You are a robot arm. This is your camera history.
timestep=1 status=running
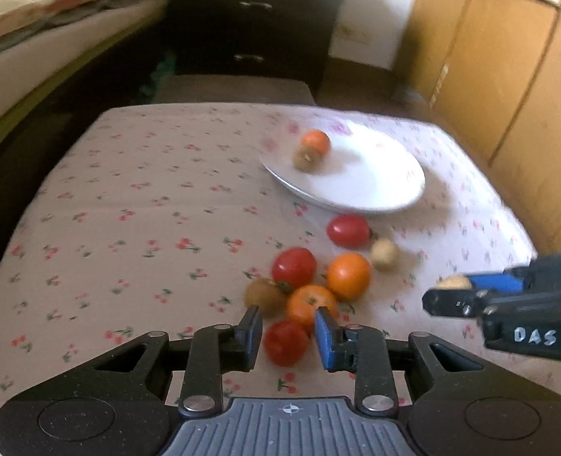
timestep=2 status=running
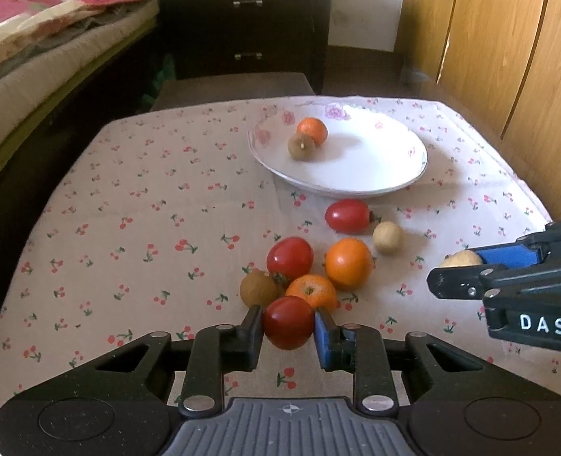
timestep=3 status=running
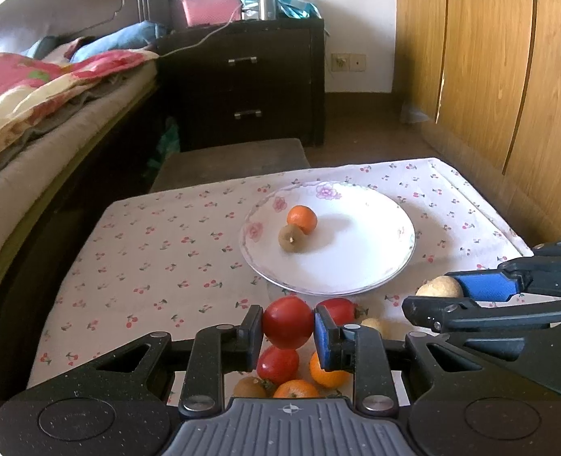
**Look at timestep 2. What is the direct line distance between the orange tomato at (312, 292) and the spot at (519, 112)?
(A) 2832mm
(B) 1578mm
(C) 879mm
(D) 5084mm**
(C) 879mm

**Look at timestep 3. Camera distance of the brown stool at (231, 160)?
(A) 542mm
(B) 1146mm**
(A) 542mm

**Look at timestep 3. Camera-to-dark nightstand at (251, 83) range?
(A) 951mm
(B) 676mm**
(A) 951mm

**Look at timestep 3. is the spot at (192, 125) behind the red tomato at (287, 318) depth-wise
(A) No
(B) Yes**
(B) Yes

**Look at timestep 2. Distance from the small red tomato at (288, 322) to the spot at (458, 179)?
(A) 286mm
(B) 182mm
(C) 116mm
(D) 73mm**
(A) 286mm

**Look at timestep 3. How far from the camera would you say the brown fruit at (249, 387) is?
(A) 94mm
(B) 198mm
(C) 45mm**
(B) 198mm

